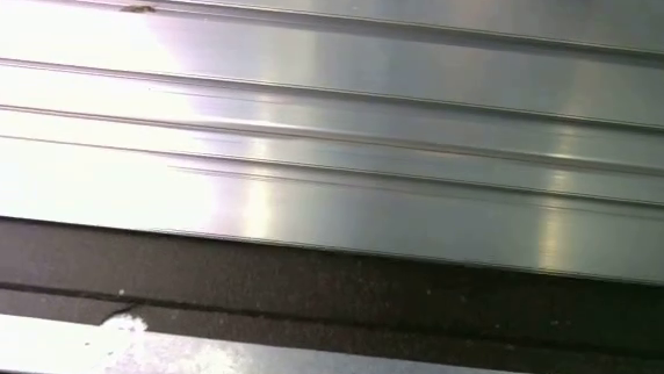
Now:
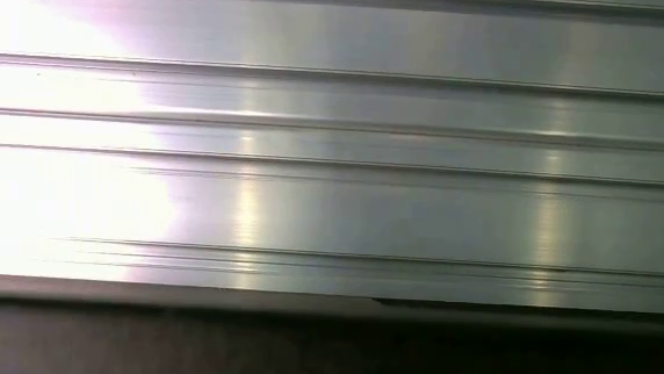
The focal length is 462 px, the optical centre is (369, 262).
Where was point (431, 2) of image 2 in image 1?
[460, 39]
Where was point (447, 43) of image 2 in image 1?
[473, 75]
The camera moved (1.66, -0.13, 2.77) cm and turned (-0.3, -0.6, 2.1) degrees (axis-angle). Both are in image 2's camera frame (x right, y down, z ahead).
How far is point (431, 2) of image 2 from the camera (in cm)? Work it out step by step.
Match in image 1: (460, 39)
Lens distortion: small
Without the rotation = (460, 39) rotated by (0.3, 0.6, -2.1) degrees = (457, 32)
Disparity in y = 32 - 2 = 30 px
Pixels from centre = 32 - 262 = -230 px
Depth = (focal length * move down - pixels from centre * move ahead) / disparity = (462 * (-0.13) - (-230) * 2.77) / 30 = (-60.06 - (-637.1)) / 30 = 577.04 / 30 = 19.2 cm
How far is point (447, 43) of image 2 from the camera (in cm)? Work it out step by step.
Match in image 1: (473, 75)
Lens distortion: small
Without the rotation = (473, 75) rotated by (0.3, 0.6, -2.1) degrees = (471, 68)
Disparity in y = 68 - 43 = 25 px
Pixels from centre = 68 - 262 = -194 px
Depth = (focal length * move down - pixels from centre * move ahead) / disparity = (462 * (-0.13) - (-194) * 2.77) / 25 = (-60.06 - (-537.38)) / 25 = 477.32 / 25 = 19.1 cm
